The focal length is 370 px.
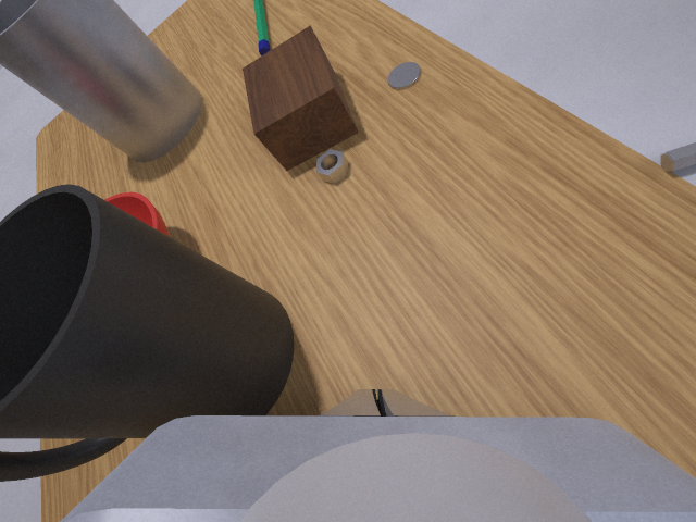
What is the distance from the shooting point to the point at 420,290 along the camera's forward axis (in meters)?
0.165

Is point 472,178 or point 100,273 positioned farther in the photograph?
point 472,178

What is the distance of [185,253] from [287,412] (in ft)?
0.276

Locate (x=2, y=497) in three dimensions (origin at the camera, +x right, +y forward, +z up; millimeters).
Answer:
(-202, 217, -139)

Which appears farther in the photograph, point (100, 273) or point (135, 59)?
point (135, 59)

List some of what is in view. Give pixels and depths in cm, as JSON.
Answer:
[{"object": "mug", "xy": [121, 332], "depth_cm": 10.1}, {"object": "pencil", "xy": [261, 27], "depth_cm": 29.8}, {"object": "coin", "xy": [404, 75], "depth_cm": 22.1}, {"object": "block", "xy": [297, 100], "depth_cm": 19.9}, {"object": "nut", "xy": [331, 161], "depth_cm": 21.5}]

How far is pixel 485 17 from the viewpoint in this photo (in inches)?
8.54

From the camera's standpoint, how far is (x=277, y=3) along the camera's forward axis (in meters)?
0.321

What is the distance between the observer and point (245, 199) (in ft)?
0.774

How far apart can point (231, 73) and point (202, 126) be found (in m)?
0.055

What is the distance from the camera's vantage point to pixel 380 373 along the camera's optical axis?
0.516 feet

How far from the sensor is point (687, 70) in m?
0.158

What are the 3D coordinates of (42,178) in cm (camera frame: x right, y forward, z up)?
(-30.3, 36.9, 8.2)

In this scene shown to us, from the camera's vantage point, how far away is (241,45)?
31.7 cm

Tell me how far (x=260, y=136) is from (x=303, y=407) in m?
0.143

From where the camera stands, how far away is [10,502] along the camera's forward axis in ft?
0.700

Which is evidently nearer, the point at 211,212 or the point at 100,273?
the point at 100,273

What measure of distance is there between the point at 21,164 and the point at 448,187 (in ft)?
1.549
